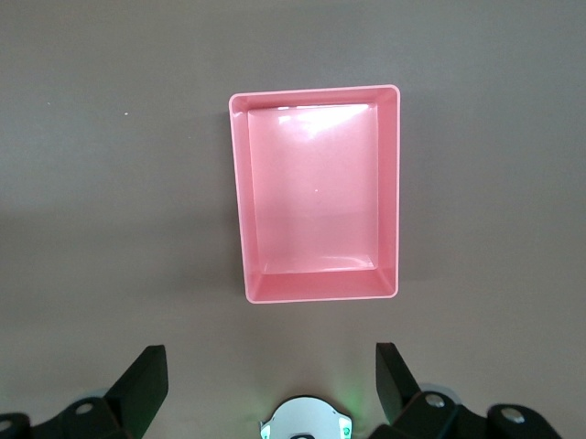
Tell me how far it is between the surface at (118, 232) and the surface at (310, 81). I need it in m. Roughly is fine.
Approximately 0.44 metres

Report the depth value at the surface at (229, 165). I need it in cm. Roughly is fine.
Approximately 62 centimetres

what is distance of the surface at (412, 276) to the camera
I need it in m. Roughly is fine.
Approximately 0.65 metres

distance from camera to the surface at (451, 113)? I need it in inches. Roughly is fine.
Approximately 23 inches

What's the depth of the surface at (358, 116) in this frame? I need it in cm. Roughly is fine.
Approximately 59 centimetres

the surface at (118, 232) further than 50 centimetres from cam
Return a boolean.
True

